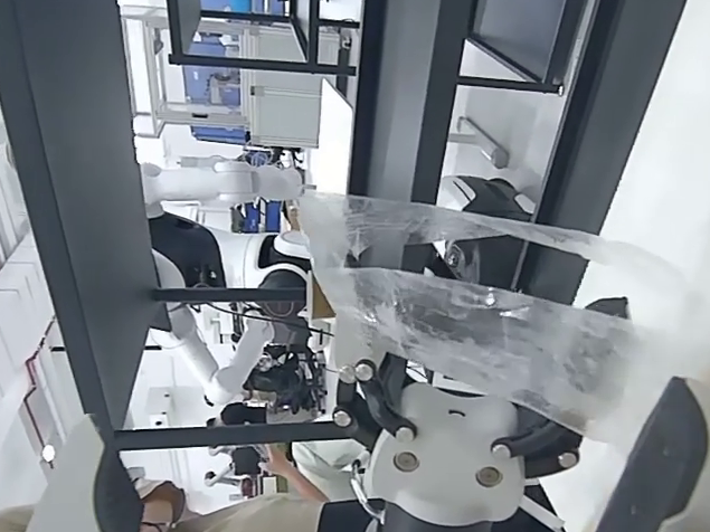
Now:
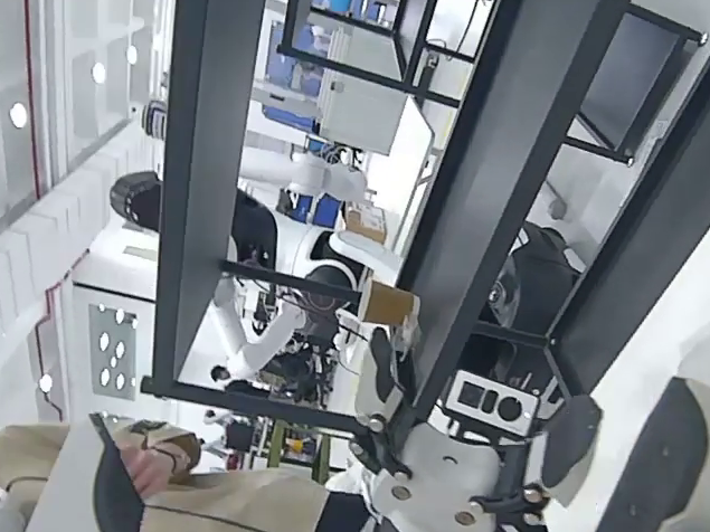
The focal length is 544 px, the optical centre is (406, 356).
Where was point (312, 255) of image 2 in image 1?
[260, 263]
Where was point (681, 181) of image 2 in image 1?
[608, 96]
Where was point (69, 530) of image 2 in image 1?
on the gripper
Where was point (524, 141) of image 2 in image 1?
[416, 86]
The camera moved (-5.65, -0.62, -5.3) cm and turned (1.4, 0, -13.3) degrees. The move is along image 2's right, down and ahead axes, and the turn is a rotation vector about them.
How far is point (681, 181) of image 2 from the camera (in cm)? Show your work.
Match in image 1: (608, 96)
Lens distortion: too large to triangulate
Depth ≈ 75.7 cm
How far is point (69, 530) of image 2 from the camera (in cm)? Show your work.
Match in image 1: it moves with the camera, so can't triangulate
Depth ≈ 8.7 cm
